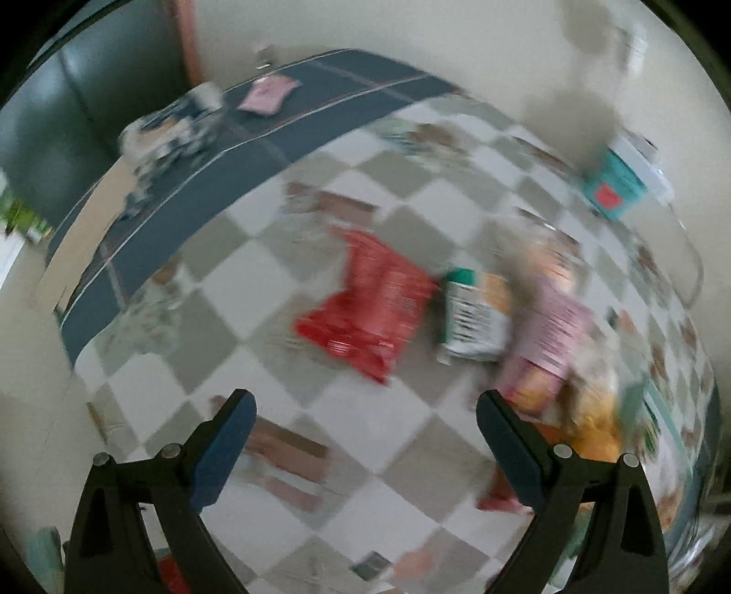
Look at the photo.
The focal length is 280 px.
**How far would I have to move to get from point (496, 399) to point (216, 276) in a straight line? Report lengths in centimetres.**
21.8 cm.

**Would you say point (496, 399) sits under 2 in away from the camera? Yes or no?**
No.

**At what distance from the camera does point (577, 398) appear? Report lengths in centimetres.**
17.3 cm.

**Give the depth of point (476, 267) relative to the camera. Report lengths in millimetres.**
232 mm.

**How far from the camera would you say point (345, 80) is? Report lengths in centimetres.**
34.1 cm.

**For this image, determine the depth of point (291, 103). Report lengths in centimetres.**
30.5 cm.

